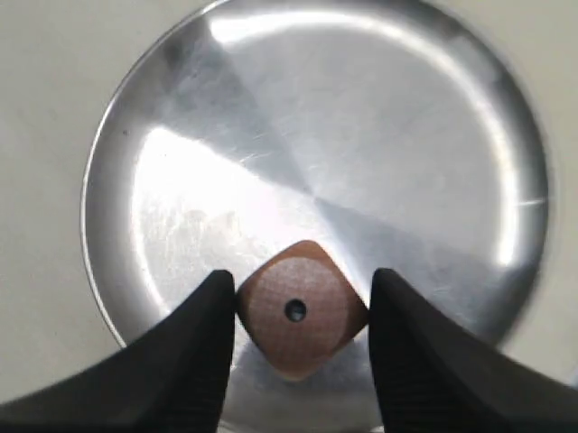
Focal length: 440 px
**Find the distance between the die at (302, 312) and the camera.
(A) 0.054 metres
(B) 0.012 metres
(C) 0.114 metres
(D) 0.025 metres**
C

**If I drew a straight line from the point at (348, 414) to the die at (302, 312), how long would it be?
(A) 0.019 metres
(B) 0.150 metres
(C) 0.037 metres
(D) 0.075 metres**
B

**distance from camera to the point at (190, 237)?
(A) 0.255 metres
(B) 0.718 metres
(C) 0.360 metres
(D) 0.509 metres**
A

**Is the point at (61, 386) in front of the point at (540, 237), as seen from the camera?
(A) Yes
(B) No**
A

